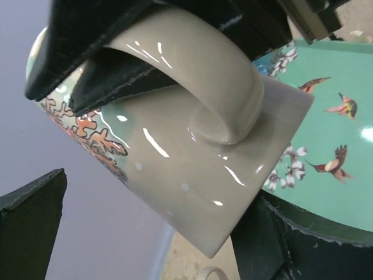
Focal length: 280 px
The smooth tan handle at (203, 59) is located 9.0 cm from the end effector's fingertips.
Distance from the fingertips to the mug at (171, 161): 4.8 cm.
